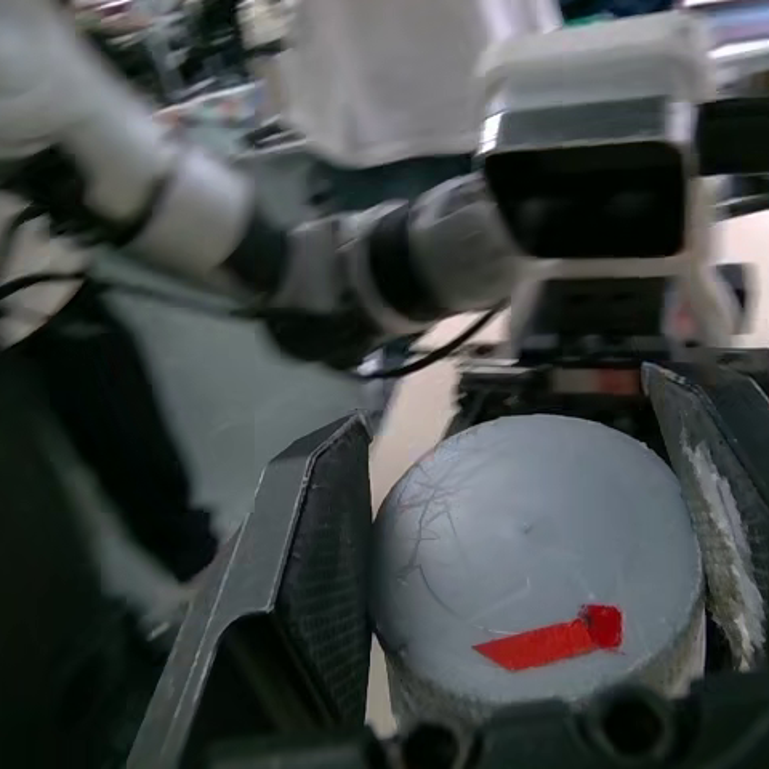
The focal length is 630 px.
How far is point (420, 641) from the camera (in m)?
0.076
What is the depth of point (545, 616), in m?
0.076
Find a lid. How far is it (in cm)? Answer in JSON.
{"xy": [531, 545], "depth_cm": 8.3}
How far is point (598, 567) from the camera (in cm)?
8.0
